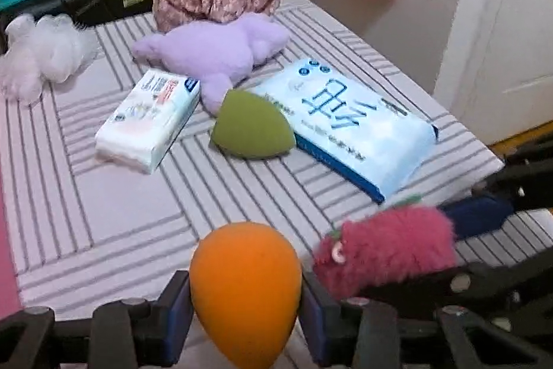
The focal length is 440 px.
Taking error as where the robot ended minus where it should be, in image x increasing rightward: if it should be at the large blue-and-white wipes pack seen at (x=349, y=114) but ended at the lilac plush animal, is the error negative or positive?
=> Negative
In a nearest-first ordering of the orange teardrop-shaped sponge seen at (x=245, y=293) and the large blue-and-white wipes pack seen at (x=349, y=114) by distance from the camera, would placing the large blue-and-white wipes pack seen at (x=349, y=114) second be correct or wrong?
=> Correct
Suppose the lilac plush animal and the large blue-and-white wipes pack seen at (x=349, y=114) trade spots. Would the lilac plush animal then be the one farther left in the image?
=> No
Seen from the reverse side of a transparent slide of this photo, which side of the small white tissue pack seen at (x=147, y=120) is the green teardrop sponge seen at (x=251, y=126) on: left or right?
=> Left
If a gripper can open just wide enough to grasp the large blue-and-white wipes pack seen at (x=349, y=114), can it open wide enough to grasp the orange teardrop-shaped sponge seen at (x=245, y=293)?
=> Yes
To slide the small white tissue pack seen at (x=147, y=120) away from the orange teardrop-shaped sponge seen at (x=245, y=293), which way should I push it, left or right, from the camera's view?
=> Left
